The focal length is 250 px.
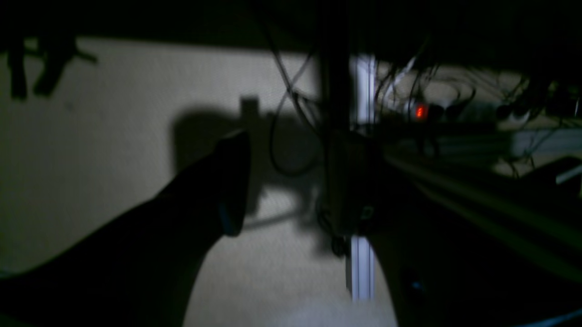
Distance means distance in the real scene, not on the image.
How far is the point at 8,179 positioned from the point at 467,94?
4.259 feet

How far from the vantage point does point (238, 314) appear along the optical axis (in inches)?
30.11

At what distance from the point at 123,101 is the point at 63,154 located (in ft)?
0.78

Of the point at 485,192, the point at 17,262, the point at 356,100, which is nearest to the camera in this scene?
the point at 485,192

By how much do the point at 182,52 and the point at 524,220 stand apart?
71.7 centimetres

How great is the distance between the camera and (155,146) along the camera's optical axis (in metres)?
0.67

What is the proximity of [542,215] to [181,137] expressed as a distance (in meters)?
0.70

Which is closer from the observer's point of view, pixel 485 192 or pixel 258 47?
pixel 485 192

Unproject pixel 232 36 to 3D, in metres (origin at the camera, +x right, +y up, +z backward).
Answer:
(-0.157, 0.327, -0.618)

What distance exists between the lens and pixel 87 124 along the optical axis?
66.3 centimetres

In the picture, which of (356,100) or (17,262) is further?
(17,262)

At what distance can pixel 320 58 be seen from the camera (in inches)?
24.62

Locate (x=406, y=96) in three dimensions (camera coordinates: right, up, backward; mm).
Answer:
(293, 184, -648)

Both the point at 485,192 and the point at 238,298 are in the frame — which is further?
the point at 238,298

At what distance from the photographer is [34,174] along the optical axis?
69.0cm

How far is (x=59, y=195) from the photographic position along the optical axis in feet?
2.30

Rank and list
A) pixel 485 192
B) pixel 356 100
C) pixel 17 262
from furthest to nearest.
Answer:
pixel 17 262
pixel 356 100
pixel 485 192

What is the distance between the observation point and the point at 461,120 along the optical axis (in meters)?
0.66

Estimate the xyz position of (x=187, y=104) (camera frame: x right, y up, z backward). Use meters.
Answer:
(-0.284, 0.163, -0.651)

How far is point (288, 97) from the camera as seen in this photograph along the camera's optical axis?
25.41 inches

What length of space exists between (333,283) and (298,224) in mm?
217

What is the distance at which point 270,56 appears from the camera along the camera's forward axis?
0.63 meters

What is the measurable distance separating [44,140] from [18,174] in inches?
5.45
